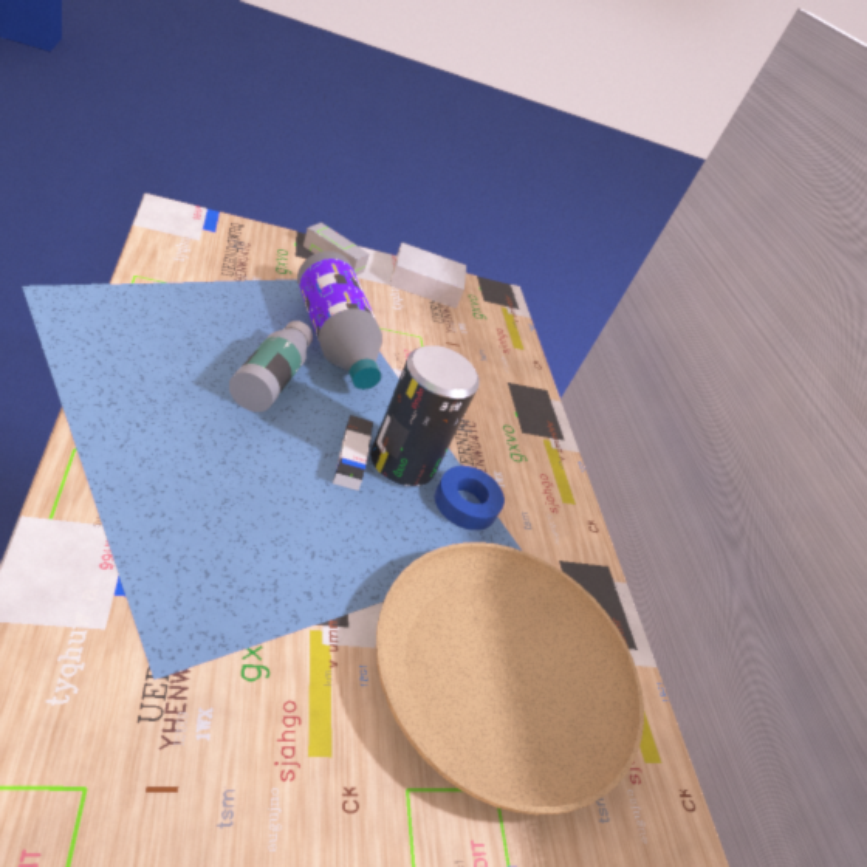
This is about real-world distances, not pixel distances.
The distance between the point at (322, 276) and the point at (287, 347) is 0.120 m.
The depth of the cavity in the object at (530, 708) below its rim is 0.022 m.
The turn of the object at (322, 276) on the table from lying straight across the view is 69°.
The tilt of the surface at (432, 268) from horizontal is 1°.
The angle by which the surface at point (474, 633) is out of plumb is 90°.
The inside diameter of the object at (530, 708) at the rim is 0.207 m.
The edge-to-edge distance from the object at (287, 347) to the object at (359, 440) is 0.067 m.
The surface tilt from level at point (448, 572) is 29°.
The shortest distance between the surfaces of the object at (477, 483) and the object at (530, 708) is 0.035 m.
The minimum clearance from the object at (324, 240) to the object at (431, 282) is 0.035 m.
